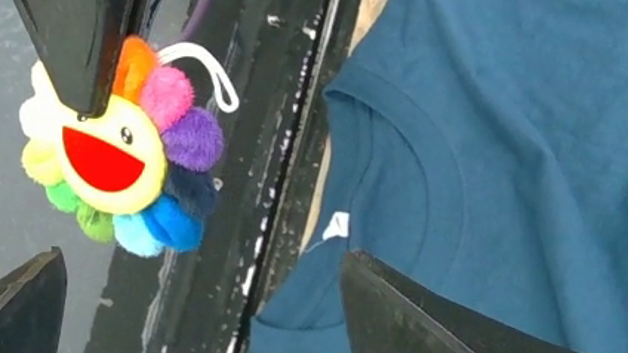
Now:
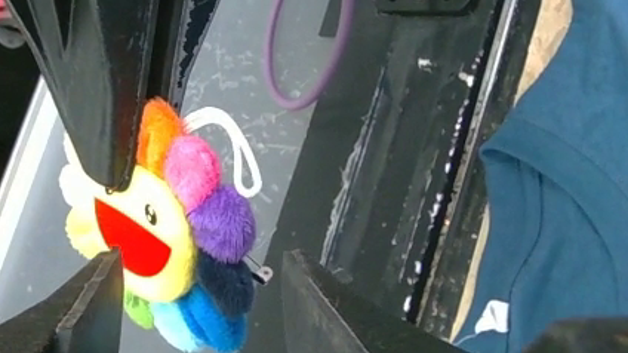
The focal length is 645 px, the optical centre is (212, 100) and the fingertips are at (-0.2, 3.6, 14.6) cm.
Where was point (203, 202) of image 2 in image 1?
[178, 122]
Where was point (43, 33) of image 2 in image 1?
out of view
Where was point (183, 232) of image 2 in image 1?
[157, 148]
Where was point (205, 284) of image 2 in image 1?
[175, 190]
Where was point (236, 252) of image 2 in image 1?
[208, 161]
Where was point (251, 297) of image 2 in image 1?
[214, 198]
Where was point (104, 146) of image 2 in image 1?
[89, 76]
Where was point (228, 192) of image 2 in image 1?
[200, 112]
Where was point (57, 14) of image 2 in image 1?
out of view
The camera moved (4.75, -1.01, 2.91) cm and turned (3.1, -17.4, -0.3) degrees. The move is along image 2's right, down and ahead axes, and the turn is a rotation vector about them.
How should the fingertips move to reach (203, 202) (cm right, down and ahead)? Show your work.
In image 1: (178, 122)
Lens distortion: small
With the camera's turn undone = (178, 122) rotated by (-3.1, 17.4, 0.3) degrees = (377, 159)
Parallax in x = 377 - 203 = 174 px
Pixels from centre = 377 - 212 = 165 px
Depth = (focal length × move right - pixels from centre × move ahead) / parallax = (645 × 4.75 - 165 × 2.91) / 174 = (3063.75 - 480.15) / 174 = 2583.6 / 174 = 14.8 cm
Right of the camera = (x - centre x) × depth / focal length = (203 - 212) × 14.8 / 645 = -0.2 cm
Down from the camera = (y - centre y) × depth / focal length = (202 - 100) × 14.8 / 645 = 2.3 cm
Offset = (right, down, depth) - fingertips = (-0.2, 2.3, 14.8) - (-0.2, 3.6, 14.6) = (0.0, -1.3, 0.2) cm
Between the fingers? maybe
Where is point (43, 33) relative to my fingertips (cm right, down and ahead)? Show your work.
In image 1: out of view, so can't triangulate
Estimated depth ≈ 17.1 cm
Right of the camera = (x - centre x) × depth / focal length = (43 - 212) × 17.1 / 645 = -4.5 cm
Down from the camera = (y - centre y) × depth / focal length = (33 - 100) × 17.1 / 645 = -1.8 cm
Offset = (right, down, depth) - fingertips = (-4.5, -1.8, 17.1) - (-0.2, 3.6, 14.6) = (-4.3, -5.4, 2.5) cm
Between the fingers? no
